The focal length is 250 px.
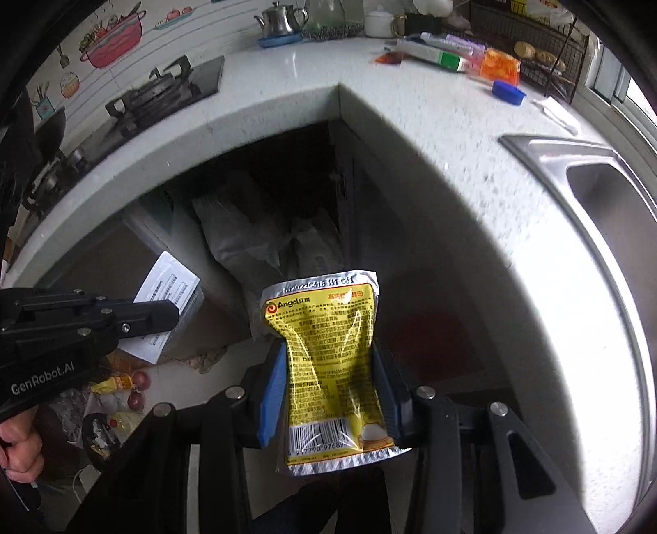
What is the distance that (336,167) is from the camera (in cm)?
35.3

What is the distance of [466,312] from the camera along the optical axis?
0.516ft

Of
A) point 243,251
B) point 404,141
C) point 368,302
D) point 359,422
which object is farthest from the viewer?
point 243,251

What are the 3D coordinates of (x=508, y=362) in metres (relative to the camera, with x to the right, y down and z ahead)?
(0.089, 0.042, 0.097)

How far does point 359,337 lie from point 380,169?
0.160m

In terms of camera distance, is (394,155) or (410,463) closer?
(394,155)

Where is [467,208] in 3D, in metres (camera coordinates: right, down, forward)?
(0.068, -0.035, 0.108)

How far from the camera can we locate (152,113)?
22.4 cm

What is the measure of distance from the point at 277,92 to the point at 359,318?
0.226 metres

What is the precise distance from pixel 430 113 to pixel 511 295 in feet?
0.486

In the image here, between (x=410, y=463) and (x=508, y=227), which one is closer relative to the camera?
(x=508, y=227)

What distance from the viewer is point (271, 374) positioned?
82mm

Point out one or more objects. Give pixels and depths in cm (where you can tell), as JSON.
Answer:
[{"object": "white printed paper sheet", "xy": [166, 288]}, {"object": "white speckled countertop", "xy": [411, 136], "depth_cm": 13.7}, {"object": "crinkled yellow-and-silver foil packet", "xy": [331, 366], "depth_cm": 10.5}]

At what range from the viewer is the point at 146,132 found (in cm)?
21.1

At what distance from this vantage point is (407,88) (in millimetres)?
176

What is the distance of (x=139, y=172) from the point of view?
196 millimetres

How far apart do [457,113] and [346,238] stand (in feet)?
1.224

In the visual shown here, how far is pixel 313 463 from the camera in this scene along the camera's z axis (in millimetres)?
82
